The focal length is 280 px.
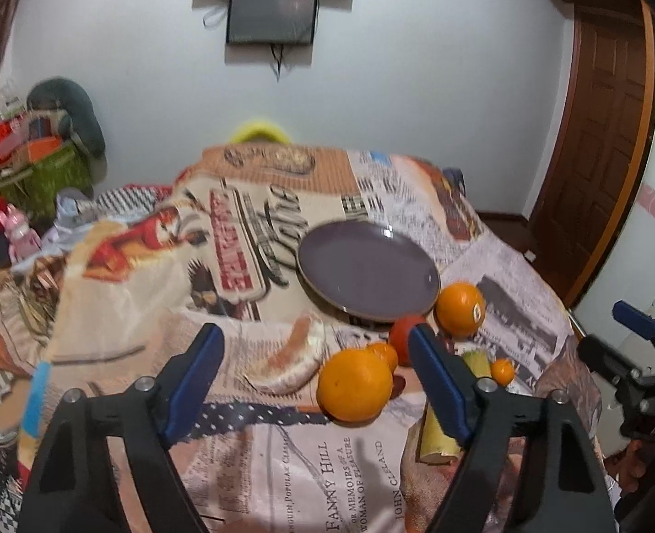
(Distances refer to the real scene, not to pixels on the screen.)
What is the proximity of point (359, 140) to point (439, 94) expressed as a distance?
543 mm

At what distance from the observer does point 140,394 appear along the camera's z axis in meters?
0.062

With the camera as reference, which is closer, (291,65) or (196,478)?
(196,478)

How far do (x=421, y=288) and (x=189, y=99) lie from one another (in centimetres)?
132.8

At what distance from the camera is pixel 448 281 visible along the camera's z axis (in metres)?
0.382

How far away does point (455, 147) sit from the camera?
58.22 inches

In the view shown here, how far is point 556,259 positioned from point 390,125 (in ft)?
5.186

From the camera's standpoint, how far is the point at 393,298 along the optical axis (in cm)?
33.5

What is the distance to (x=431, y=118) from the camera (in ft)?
4.392

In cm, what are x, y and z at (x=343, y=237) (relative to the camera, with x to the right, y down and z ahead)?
(2.4, -4.2, 40.5)

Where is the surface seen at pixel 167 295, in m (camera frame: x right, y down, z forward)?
(-0.178, 0.035, 0.279)

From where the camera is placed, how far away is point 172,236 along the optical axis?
34.6 cm

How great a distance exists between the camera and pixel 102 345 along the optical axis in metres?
0.227

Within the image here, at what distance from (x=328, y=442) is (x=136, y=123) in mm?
1528

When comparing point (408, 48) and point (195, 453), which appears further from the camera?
point (408, 48)

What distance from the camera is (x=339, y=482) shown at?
0.519 ft

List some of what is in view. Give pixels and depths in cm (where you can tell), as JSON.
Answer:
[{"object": "empty purple plate", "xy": [364, 272], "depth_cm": 36.5}, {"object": "tangerine", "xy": [502, 370], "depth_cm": 25.4}, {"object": "wooden door", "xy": [609, 149]}, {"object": "red tomato", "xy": [403, 337]}]

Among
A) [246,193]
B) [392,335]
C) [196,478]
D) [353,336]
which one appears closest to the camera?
[196,478]
